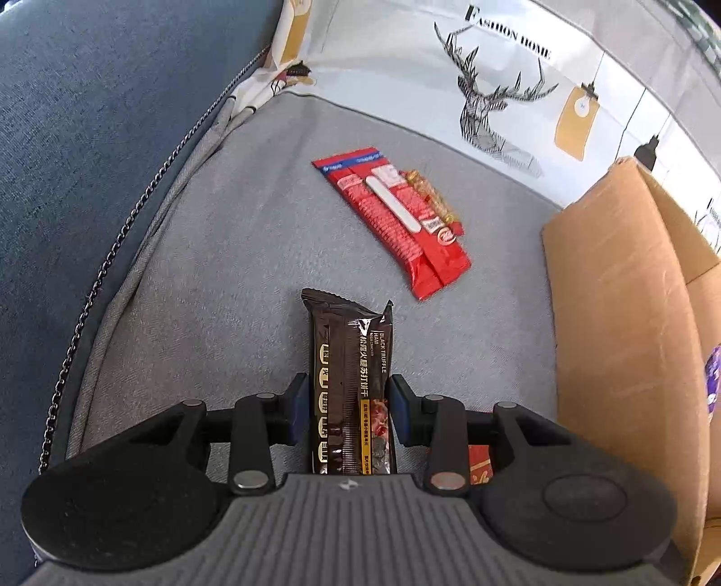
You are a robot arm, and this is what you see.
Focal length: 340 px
(1) Is there a grey sofa cushion in this image? Return a boolean.
Solution: true
(2) I'm trying to tell which is farther from the camera, the spot at pixel (207, 234) or the small amber-wrapped candy.
Solution: the small amber-wrapped candy
(3) Can you tell how far the cardboard box near (622, 315) is from the camera?
Solution: 0.182m
(4) The dark cracker pack — depth?
Solution: 0.151m
